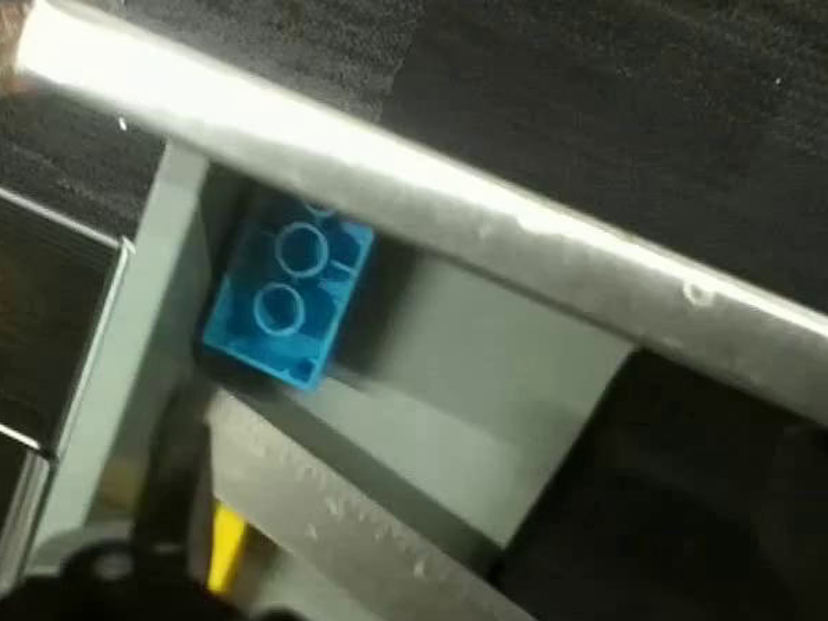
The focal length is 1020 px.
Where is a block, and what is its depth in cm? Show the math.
Position in the image: (290, 287)
Edges: (227, 267), (345, 313)
Size in pixels = sqrt((345 - 227)^2 + (313 - 267)^2) = 127 px
True size ≈ 3.1 cm
Depth = focal length * true size / size in pixels = 1020 * 3.1 / 127 = 24.9 cm
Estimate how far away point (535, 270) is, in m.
0.191
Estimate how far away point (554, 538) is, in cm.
24.9
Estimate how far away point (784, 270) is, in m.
1.103
